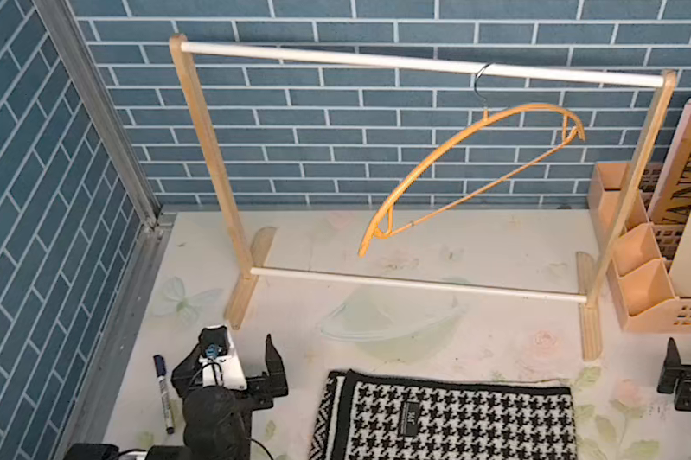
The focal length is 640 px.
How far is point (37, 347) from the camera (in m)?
0.920
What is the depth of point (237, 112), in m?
1.113
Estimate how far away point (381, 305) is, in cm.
109.3
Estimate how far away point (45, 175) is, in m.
0.942
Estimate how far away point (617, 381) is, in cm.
100.3
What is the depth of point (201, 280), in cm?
111.2
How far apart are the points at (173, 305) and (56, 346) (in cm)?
18.3
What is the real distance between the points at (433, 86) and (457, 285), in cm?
34.3
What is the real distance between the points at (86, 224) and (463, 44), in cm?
68.5
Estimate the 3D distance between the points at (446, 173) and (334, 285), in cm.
30.8
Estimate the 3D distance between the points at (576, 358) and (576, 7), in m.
0.544
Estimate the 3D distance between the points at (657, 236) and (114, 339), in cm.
95.2
